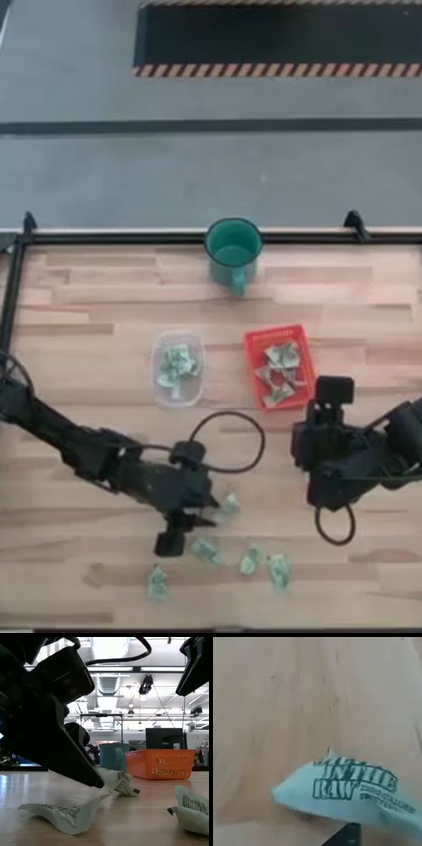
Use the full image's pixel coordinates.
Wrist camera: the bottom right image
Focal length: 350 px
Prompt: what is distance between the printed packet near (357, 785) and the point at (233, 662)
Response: The segment joining the printed packet near (357, 785) and the point at (233, 662) has a length of 8.4 cm.

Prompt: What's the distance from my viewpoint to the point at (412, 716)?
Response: The picture puts the point at (412, 716) at a depth of 14.6 cm.

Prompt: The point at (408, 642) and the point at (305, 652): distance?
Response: The distance separating the point at (408, 642) and the point at (305, 652) is roughly 5.1 cm.

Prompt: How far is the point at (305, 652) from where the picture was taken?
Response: The estimated depth of the point at (305, 652) from the camera is 16.4 cm.

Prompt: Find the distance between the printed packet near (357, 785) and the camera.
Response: The distance between the lens and the printed packet near (357, 785) is 10.5 cm.

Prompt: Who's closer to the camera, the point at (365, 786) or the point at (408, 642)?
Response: Looking at the point at (365, 786) and the point at (408, 642), the camera sits closer to the point at (365, 786).

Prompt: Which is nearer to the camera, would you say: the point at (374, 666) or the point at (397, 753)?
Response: Of the point at (374, 666) and the point at (397, 753), the lower depth value goes to the point at (397, 753).

